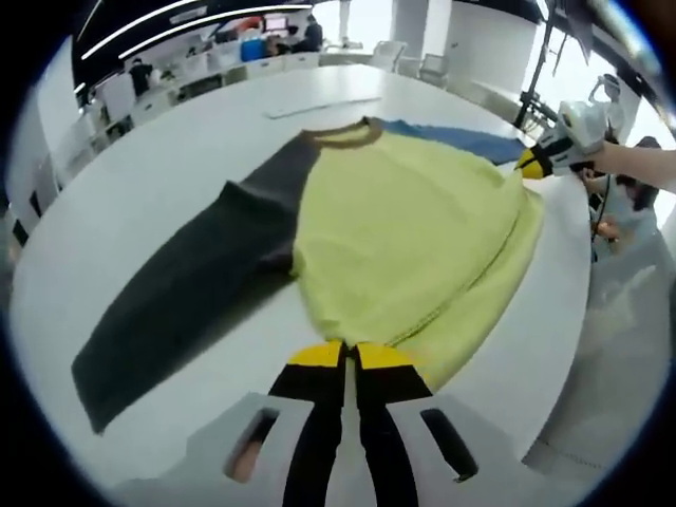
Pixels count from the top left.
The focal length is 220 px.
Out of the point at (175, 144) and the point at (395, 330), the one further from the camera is the point at (175, 144).
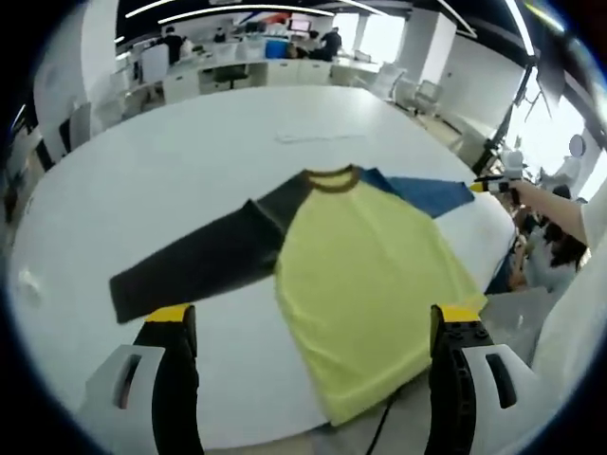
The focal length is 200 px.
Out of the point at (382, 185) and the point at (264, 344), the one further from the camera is the point at (382, 185).
